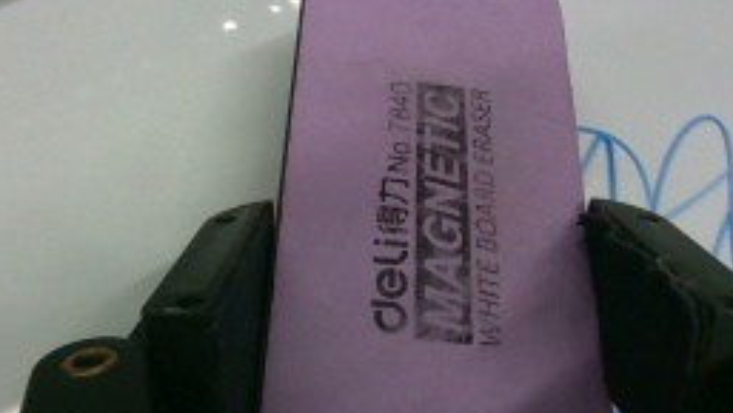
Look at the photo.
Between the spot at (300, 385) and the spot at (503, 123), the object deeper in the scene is the spot at (503, 123).
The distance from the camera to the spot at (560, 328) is 8.5 centimetres.
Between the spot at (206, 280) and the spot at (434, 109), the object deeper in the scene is the spot at (434, 109).
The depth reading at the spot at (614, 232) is 8.6 centimetres.
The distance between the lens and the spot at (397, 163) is 9.3 centimetres.
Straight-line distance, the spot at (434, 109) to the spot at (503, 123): 1.1 centimetres.
